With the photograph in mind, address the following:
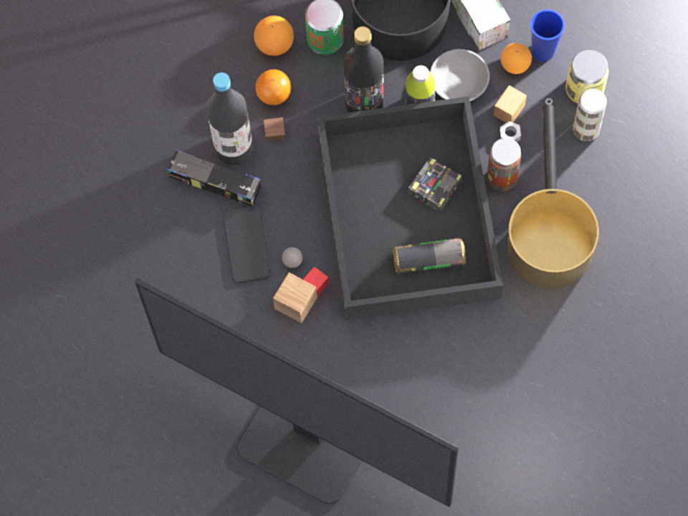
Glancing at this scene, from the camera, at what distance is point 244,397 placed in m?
3.527

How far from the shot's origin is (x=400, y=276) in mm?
3719

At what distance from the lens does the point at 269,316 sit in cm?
369.8

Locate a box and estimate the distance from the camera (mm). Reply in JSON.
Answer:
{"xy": [434, 184], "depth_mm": 3756}

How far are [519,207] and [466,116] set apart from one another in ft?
0.722

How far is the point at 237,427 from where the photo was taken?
11.876 ft

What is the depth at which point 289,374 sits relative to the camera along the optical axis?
3.215 m

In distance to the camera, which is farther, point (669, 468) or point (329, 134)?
point (329, 134)

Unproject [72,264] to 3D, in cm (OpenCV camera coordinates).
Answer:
(-52.9, 1.2, 374.7)

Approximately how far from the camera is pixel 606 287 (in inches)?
145.82

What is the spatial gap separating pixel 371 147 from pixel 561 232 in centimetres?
41.3

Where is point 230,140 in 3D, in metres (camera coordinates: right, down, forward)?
(-0.219, -0.226, 3.708)

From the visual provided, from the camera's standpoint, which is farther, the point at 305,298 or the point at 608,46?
the point at 608,46

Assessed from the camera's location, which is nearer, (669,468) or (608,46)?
(669,468)

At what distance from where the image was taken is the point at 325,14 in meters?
3.807

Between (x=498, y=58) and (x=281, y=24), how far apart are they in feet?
1.457

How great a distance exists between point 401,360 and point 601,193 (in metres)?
0.524

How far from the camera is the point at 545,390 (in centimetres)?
363.2
